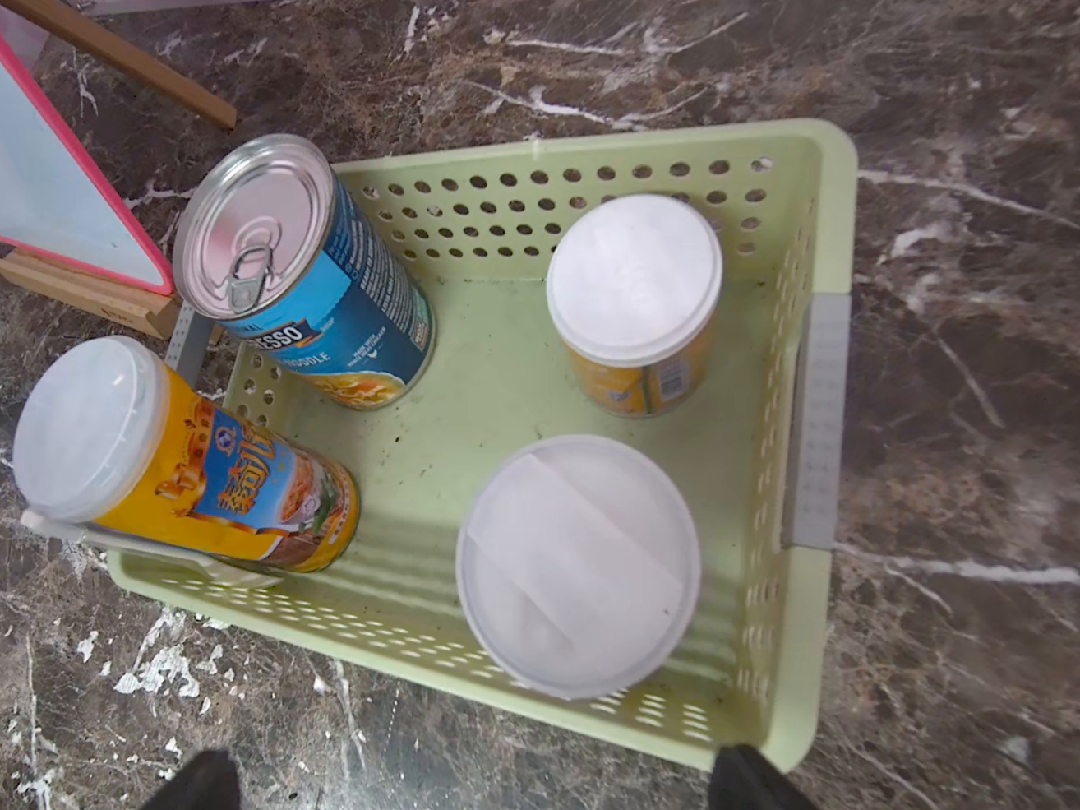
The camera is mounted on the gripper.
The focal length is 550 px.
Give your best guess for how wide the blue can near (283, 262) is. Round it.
Maybe 7 centimeters.
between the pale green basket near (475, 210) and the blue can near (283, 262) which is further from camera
The pale green basket, by depth.
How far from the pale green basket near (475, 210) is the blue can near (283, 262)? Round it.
Around 10 centimeters.
